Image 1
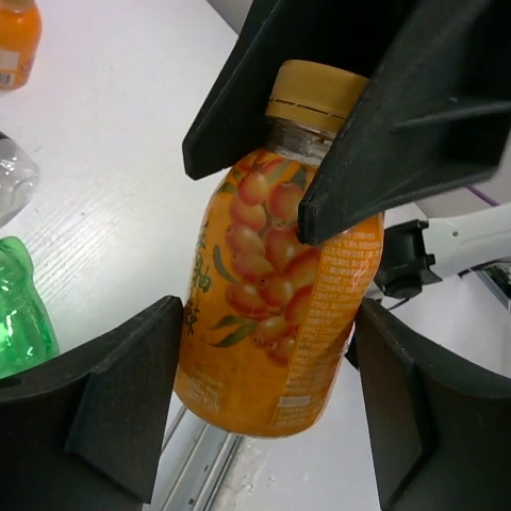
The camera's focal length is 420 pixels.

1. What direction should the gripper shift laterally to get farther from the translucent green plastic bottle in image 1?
right
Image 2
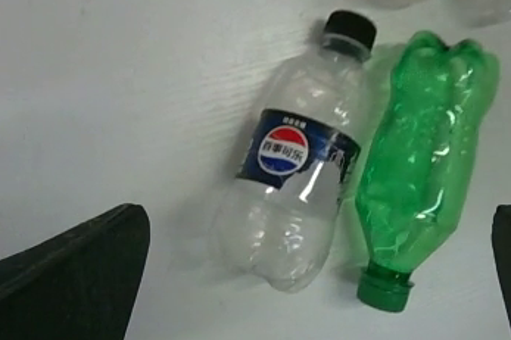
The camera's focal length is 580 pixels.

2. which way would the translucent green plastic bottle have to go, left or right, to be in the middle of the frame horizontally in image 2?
left
